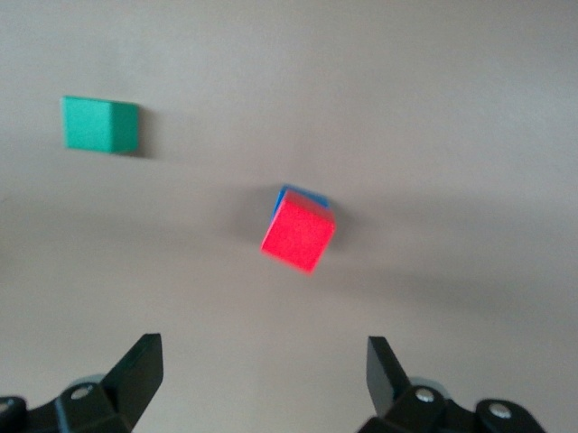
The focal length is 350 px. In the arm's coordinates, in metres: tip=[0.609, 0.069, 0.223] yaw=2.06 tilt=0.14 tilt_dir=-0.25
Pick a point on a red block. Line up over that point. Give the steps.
Red block: pixel (298, 233)
Where the gripper would land: (293, 249)
Offset right in the picture ~ 0.004 m
Offset up in the picture ~ 0.015 m
Picture right, in the arm's axes = (cos(yaw), sin(yaw)) = (cos(2.06), sin(2.06)) = (-0.470, 0.883)
Picture up, in the arm's axes = (-sin(yaw), cos(yaw)) = (-0.883, -0.470)
Move = offset right * picture right + offset up * picture up = 0.004 * (-0.470, 0.883) + 0.015 * (-0.883, -0.470) = (-0.015, -0.004) m
Goal = tip + move = (0.609, 0.069) + (-0.015, -0.004) = (0.594, 0.065) m
Length of the move = sqrt((-0.015)**2 + (-0.004)**2) = 0.016 m
Lined up to begin with (within 0.02 m)? 0.016 < 0.02, so yes
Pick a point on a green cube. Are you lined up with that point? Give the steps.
Green cube: pixel (100, 124)
Where the gripper would land: (293, 249)
Offset right in the picture ~ -0.179 m
Offset up in the picture ~ 0.110 m
Picture right, in the arm's axes = (cos(yaw), sin(yaw)) = (cos(2.06), sin(2.06)) = (-0.470, 0.883)
Picture up, in the arm's axes = (-sin(yaw), cos(yaw)) = (-0.883, -0.470)
Move = offset right * picture right + offset up * picture up = -0.179 * (-0.470, 0.883) + 0.110 * (-0.883, -0.470) = (-0.013, -0.210) m
Goal = tip + move = (0.609, 0.069) + (-0.013, -0.210) = (0.596, -0.141) m
Length of the move = sqrt((-0.013)**2 + (-0.210)**2) = 0.210 m
Lined up (within 0.02 m)? 0.210 >= 0.02, so no
